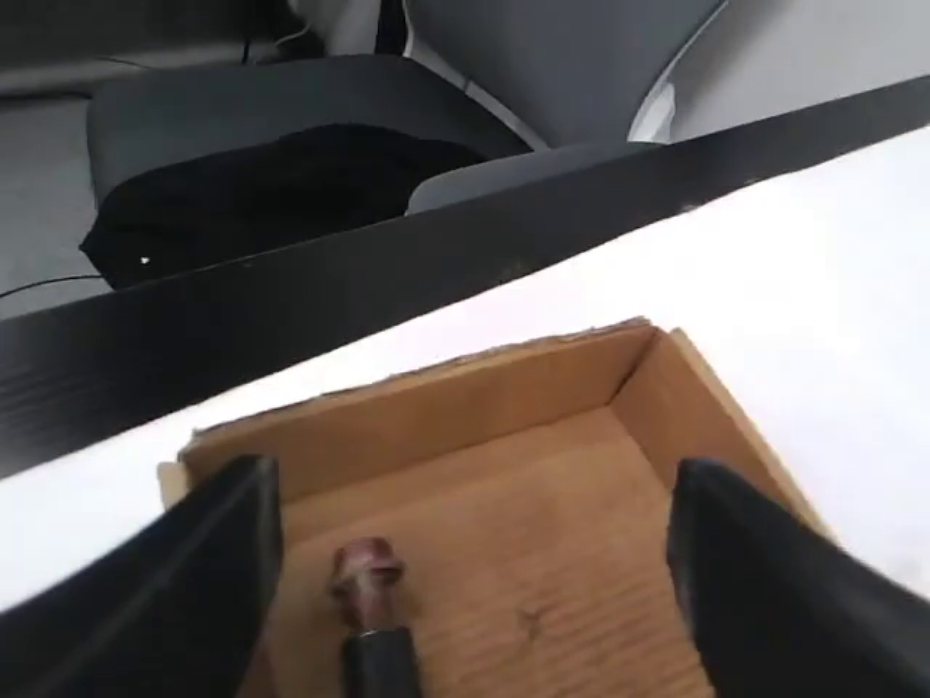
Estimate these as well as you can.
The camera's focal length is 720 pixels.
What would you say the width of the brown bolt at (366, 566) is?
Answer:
About 16mm.
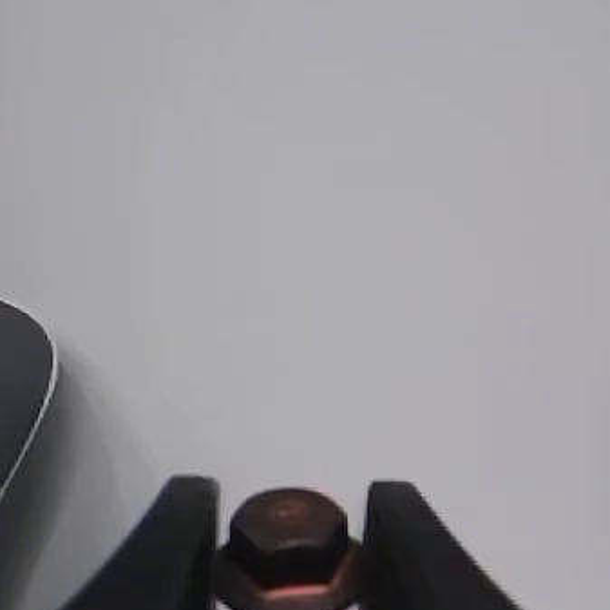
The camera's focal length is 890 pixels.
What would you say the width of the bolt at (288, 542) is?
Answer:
About 16mm.
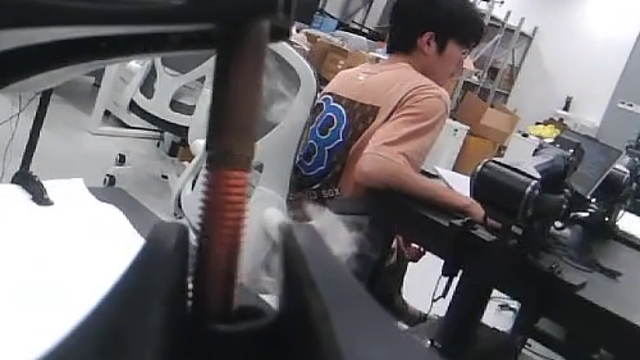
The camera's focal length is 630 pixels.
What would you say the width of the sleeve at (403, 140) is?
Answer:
About 122mm.
